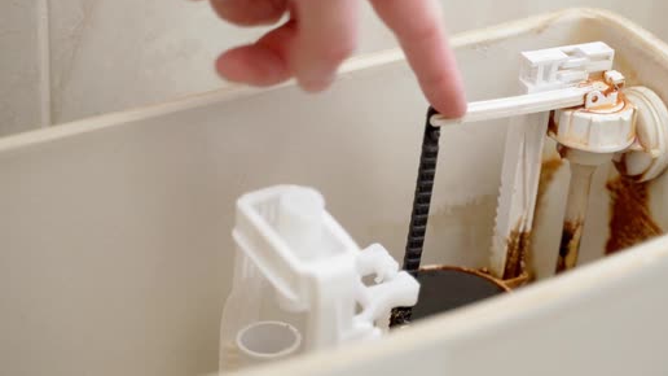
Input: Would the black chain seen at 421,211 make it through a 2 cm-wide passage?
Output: yes
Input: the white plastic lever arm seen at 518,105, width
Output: Around 0.9 cm, I'd say.
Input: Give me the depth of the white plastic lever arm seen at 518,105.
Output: It's 69.1 cm away.
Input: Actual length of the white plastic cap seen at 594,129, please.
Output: Approximately 4.1 cm.
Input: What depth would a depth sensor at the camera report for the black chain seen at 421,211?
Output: Looks like 68.7 cm.
